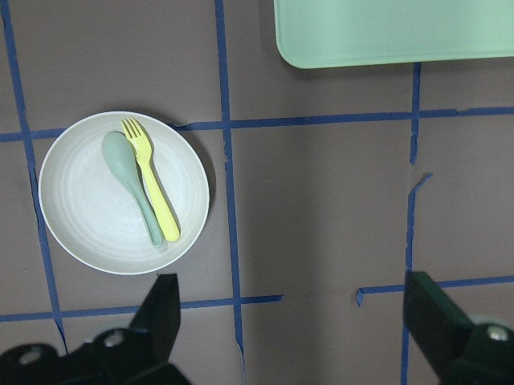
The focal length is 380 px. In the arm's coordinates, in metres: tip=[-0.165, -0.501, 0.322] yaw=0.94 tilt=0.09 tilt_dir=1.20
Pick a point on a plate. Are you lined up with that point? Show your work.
Plate: pixel (91, 216)
Spot straight below the gripper: (256, 176)
Error right in the image: about -0.204 m
Error up in the image: about -0.044 m
Image right, in the arm's axes = (cos(yaw), sin(yaw)) = (cos(0.94), sin(0.94)) = (0.590, 0.808)
Image up, in the arm's axes = (-sin(yaw), cos(yaw)) = (-0.808, 0.590)
Move = error right * image right + error up * image up = -0.204 * (0.590, 0.808) + (-0.044) * (-0.808, 0.590) = (-0.085, -0.191) m
Target = tip + move = (-0.165, -0.501) + (-0.085, -0.191) = (-0.250, -0.692) m
Length of the move = sqrt((-0.085)^2 + (-0.191)^2) = 0.209 m
Lined up (within 0.02 m)? 0.209 >= 0.02, so no
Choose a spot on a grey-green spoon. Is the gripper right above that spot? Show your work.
Grey-green spoon: pixel (116, 148)
Spot straight below the gripper: (256, 176)
Error right in the image: about -0.162 m
Error up in the image: about 0.039 m
Image right, in the arm's axes = (cos(yaw), sin(yaw)) = (cos(0.94), sin(0.94)) = (0.590, 0.808)
Image up, in the arm's axes = (-sin(yaw), cos(yaw)) = (-0.808, 0.590)
Move = error right * image right + error up * image up = -0.162 * (0.590, 0.808) + 0.039 * (-0.808, 0.590) = (-0.127, -0.108) m
Target = tip + move = (-0.165, -0.501) + (-0.127, -0.108) = (-0.292, -0.609) m
Length of the move = sqrt((-0.127)^2 + (-0.108)^2) = 0.167 m
Lined up (within 0.02 m)? 0.167 >= 0.02, so no
